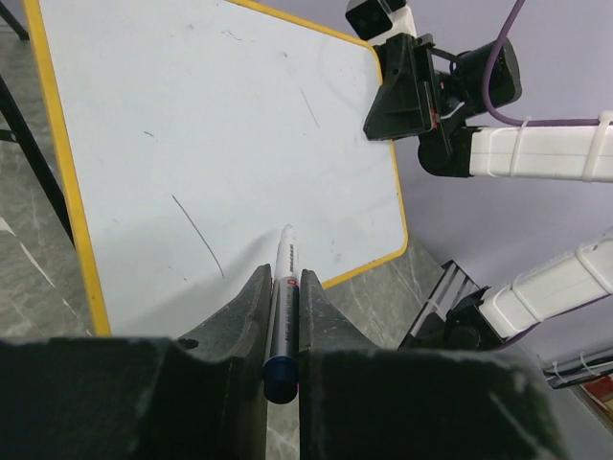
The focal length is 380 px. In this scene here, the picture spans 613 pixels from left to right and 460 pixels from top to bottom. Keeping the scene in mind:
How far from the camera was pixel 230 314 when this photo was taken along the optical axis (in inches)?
3.77

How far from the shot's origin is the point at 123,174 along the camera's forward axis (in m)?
0.19

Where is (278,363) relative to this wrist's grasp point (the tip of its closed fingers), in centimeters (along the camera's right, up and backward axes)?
(-0.1, -1.5, 5.5)

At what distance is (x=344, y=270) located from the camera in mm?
304

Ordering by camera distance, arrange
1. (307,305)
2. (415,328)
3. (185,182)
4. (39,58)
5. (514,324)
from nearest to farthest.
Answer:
(307,305)
(39,58)
(185,182)
(514,324)
(415,328)

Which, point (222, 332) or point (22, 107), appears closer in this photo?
point (222, 332)

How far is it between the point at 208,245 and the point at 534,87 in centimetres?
64.5

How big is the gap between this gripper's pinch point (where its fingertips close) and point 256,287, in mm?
33

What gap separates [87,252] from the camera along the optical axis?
0.17 meters

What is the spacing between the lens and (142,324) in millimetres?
186

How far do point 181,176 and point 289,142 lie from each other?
0.09m

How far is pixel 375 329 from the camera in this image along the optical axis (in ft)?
1.90

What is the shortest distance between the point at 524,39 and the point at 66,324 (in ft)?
2.47

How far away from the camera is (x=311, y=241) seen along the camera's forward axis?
27.9 centimetres

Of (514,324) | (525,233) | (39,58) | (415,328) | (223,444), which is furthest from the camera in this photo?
(525,233)

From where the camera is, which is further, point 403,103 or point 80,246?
point 403,103

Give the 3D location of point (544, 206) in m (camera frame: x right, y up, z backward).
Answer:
(0.437, 0.047, -0.678)

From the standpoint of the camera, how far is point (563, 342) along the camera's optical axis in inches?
29.14

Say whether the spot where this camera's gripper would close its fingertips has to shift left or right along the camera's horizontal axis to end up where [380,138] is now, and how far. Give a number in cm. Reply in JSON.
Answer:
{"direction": "right", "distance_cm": 7.7}

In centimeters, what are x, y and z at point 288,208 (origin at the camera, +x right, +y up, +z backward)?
(-1.2, 1.7, -26.6)

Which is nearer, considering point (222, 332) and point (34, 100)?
point (222, 332)

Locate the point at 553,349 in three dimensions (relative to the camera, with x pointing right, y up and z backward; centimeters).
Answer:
(50.6, -23.9, -75.7)

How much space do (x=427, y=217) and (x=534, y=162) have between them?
0.41m

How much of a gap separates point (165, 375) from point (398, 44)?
40.4 cm

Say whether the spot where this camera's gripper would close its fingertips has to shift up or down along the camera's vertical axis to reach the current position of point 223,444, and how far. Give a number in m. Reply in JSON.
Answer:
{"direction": "down", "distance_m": 0.021}

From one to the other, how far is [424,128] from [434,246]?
1.615 feet

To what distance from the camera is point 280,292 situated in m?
0.13
